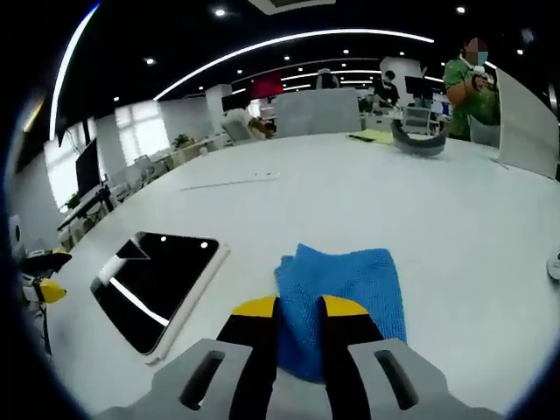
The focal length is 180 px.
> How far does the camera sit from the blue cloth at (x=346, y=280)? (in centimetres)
12 cm.
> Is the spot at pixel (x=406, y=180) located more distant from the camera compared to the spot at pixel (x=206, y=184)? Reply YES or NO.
NO.
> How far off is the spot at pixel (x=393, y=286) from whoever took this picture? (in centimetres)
11 cm.
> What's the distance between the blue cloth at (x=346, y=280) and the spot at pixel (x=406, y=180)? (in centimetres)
26 cm.
